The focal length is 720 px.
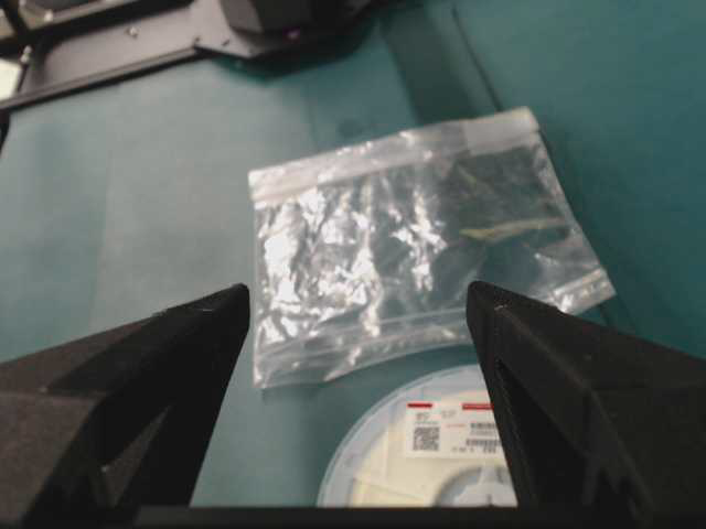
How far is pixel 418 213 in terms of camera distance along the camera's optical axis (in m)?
0.491

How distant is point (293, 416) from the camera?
0.414 meters

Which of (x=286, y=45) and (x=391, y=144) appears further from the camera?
(x=286, y=45)

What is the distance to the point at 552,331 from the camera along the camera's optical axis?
11.0 centimetres

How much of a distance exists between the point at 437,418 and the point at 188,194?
287 mm

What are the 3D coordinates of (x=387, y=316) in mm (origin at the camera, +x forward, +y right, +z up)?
(442, 24, -26)

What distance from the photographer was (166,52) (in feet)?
2.326

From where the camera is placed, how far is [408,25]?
0.656m

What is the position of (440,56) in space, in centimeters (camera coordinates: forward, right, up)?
(61.2, 7.8, 18.6)

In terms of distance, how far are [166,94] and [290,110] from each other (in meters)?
0.139

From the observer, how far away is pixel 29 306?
519 millimetres

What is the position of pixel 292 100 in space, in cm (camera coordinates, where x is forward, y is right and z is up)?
(61.7, -4.8, 15.0)

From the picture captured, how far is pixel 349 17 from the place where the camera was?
26.09 inches

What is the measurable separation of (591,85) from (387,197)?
0.608 ft

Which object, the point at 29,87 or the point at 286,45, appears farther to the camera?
the point at 29,87

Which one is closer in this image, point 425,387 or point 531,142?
point 425,387

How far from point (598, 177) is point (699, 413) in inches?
16.86

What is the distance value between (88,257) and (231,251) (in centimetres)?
11.6

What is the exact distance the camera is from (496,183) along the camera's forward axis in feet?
1.608

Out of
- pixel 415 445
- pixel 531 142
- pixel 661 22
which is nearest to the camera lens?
pixel 415 445

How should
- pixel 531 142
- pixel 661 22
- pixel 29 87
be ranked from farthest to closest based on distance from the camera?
pixel 29 87 > pixel 661 22 > pixel 531 142

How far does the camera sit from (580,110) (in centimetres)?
53.0

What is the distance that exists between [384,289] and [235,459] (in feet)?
0.454
